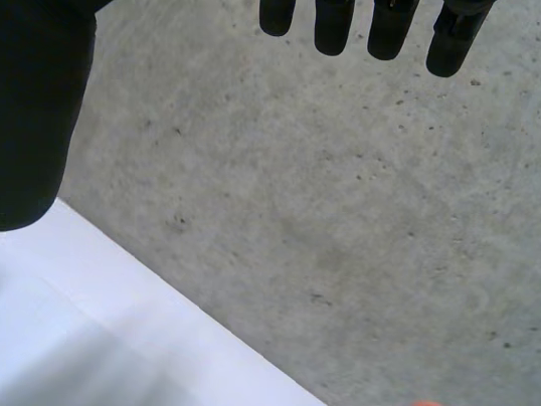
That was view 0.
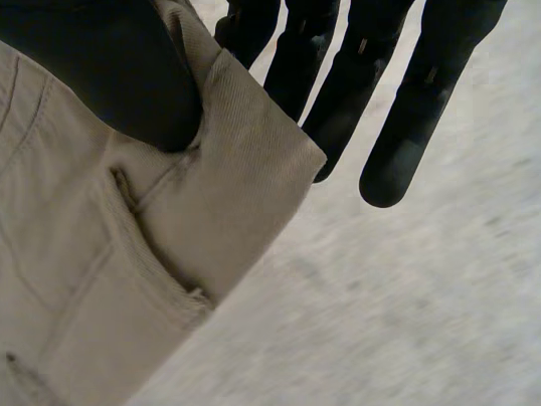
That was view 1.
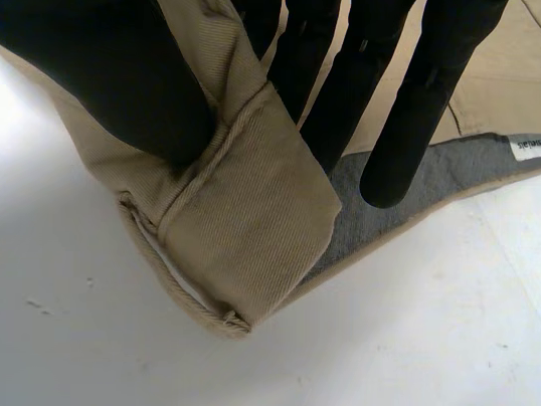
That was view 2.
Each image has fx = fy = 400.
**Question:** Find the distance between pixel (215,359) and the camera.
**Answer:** That's 0.138 m.

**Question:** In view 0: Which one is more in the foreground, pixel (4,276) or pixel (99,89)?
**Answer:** Going with pixel (4,276).

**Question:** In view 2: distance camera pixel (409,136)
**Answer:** It's about 0.122 m away.

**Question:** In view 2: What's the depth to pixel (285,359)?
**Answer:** About 0.150 m.

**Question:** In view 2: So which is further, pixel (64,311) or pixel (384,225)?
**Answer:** It would be pixel (384,225).

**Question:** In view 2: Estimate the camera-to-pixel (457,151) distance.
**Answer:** 0.223 m or so.

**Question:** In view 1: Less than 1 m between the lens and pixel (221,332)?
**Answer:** yes

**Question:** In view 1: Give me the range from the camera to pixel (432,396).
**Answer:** 0.591 m from the camera.

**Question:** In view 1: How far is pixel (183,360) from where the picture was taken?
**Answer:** 0.555 m from the camera.

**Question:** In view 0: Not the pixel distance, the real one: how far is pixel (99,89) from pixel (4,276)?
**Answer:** Roughly 0.283 m in a straight line.

